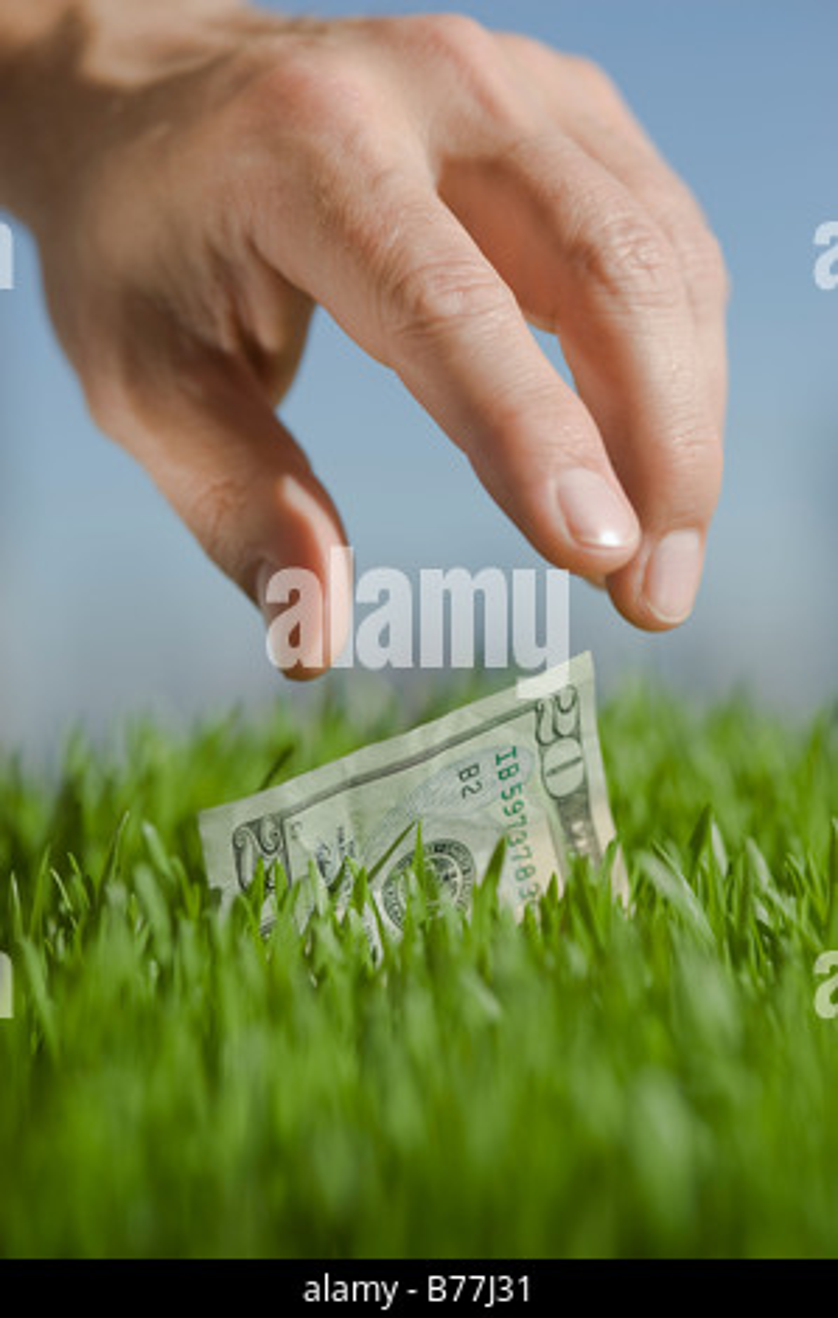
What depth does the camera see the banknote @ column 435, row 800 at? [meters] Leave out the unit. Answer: 0.321
